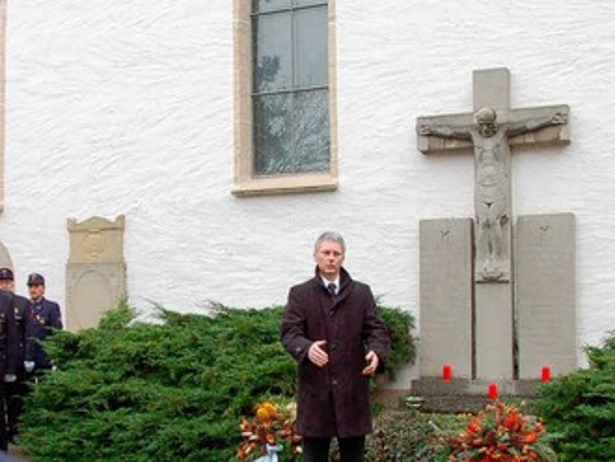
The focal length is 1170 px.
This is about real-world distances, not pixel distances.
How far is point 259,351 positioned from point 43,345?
240cm

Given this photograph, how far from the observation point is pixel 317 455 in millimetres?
7415

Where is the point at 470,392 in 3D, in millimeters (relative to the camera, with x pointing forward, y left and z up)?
(11182, -1556, -1542)

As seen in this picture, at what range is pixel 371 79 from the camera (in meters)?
12.7

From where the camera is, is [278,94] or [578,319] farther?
[278,94]

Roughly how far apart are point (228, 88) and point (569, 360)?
5001mm

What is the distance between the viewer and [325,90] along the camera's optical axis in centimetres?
1350

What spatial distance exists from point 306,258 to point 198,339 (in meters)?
1.90

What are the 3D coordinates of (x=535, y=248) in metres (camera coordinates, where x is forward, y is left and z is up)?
(11.69, -2.25, -0.18)

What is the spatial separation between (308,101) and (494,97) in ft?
8.10

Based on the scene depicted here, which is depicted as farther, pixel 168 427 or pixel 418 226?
pixel 418 226

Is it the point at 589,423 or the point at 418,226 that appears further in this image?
the point at 418,226

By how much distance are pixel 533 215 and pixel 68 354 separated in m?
4.89

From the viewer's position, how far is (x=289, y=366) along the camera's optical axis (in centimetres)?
1045

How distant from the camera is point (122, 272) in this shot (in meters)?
13.8

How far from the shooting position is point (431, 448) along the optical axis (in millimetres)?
8928

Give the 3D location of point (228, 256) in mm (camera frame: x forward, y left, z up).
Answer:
(13179, 897, -285)

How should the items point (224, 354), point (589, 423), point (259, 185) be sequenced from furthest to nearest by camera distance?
point (259, 185)
point (224, 354)
point (589, 423)

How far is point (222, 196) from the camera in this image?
13.4m

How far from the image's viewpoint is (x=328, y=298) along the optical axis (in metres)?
7.53

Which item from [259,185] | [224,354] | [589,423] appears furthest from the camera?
[259,185]

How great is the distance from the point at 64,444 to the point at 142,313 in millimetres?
2899

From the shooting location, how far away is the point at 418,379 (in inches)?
458
